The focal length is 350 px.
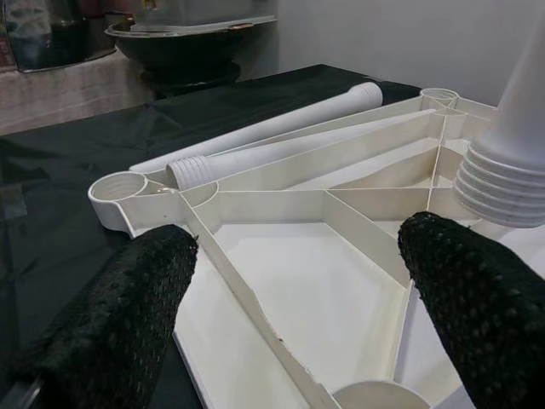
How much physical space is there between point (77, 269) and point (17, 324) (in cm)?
5.3

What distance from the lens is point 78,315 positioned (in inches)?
2.29

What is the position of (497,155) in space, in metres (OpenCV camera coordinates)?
(0.120, -0.025, 0.183)

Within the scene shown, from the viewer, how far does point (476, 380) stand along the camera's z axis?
2.70 inches

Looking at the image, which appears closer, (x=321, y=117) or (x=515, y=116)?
(x=515, y=116)

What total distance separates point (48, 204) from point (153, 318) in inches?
13.62

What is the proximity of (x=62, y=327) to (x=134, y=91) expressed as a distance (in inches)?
44.33

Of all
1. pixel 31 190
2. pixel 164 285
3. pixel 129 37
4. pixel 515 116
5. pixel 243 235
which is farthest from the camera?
pixel 129 37

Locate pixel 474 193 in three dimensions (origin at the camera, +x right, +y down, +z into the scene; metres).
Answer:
(0.115, -0.005, 0.197)

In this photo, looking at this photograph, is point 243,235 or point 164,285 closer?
point 164,285

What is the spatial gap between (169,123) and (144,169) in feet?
0.598

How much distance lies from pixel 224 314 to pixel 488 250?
7.09 inches

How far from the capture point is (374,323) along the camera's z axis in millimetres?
222

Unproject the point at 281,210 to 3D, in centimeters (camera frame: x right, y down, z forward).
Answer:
(0.7, 0.8, 31.4)

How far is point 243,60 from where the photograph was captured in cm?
101.7

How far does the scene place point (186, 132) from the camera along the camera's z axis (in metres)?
0.496

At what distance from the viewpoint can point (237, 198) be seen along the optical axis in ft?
1.020

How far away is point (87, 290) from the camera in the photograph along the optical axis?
6.5cm

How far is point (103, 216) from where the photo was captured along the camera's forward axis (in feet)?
1.012

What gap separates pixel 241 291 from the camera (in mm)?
228

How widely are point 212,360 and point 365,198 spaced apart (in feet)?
0.618

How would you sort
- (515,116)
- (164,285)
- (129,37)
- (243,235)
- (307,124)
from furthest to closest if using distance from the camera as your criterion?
(129,37) > (307,124) > (243,235) > (515,116) > (164,285)
